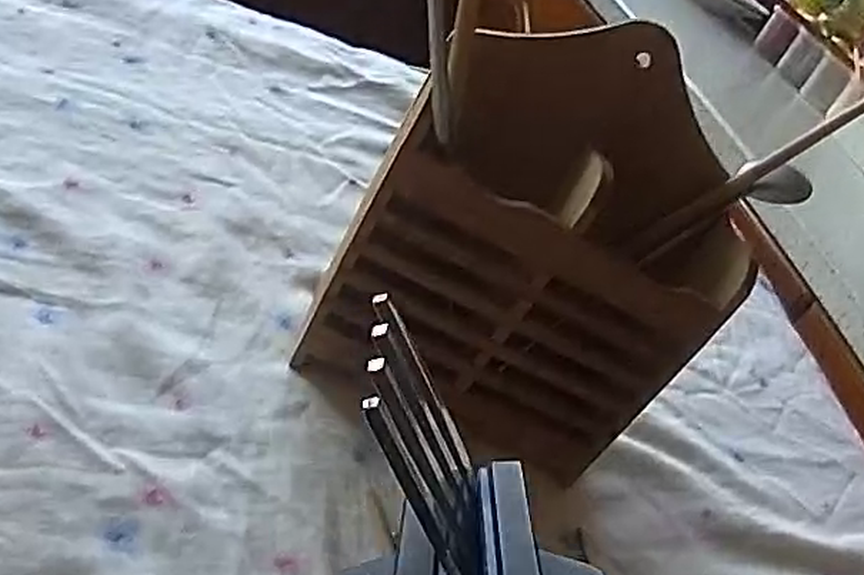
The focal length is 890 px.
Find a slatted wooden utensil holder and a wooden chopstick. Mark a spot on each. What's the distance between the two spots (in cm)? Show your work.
Slatted wooden utensil holder: pixel (550, 341), depth ≈ 38.0 cm
Wooden chopstick: pixel (669, 231), depth ≈ 38.9 cm
Gap across the image ≈ 7.2 cm
Depth gap = 38.9 - 38.0 = 0.9 cm
Total distance = √(gap across the image² + depth gap²) = √(7.2² + 0.9²) = 7.3 cm
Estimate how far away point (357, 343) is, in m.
0.391
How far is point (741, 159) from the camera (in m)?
0.860
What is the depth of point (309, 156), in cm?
53.7
